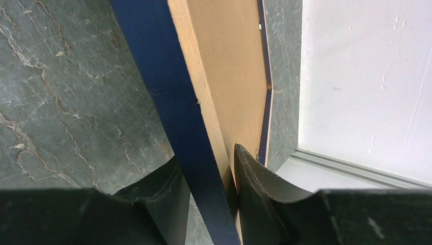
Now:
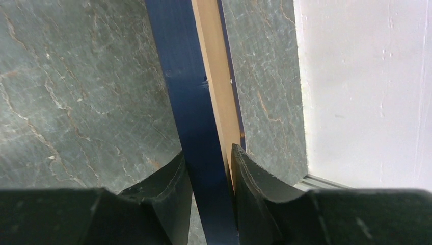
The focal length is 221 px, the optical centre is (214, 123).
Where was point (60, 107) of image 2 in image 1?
[28, 64]
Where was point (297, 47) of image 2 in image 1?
[302, 10]
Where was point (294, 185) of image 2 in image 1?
[287, 160]
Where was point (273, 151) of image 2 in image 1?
[274, 126]
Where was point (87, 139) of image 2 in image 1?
[76, 115]
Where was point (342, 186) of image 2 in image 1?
[330, 158]
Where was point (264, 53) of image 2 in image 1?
[275, 13]
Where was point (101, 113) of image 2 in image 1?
[94, 76]
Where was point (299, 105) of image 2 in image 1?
[297, 77]
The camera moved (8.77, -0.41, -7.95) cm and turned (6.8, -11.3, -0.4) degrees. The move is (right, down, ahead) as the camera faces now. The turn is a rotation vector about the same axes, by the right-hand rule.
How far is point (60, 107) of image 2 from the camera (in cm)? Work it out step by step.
Same point in image 1: (28, 64)
Lens distortion: small
With the camera's turn undone = (28, 64) rotated by (-6.8, 11.3, 0.4) degrees = (96, 96)
Disparity in x = 96 - 60 = 36 px
Pixels from centre = 96 - 214 = -118 px
Depth = (focal length × move right - pixels from centre × move ahead) / disparity = (221 × 8.77 - (-118) × (-7.95)) / 36 = (1938.17 - 938.1) / 36 = 1000.07 / 36 = 27.8 cm
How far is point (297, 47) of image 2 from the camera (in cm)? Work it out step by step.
Same point in image 1: (302, 10)
Lens distortion: small
With the camera's turn undone = (302, 10) rotated by (-6.8, 11.3, 0.4) degrees = (352, 32)
Disparity in x = 352 - 297 = 55 px
Pixels from centre = 352 - 214 = 138 px
Depth = (focal length × move right - pixels from centre × move ahead) / disparity = (221 × 8.77 - 138 × (-7.95)) / 55 = (1938.17 - (-1097.1)) / 55 = 3035.27 / 55 = 55.2 cm
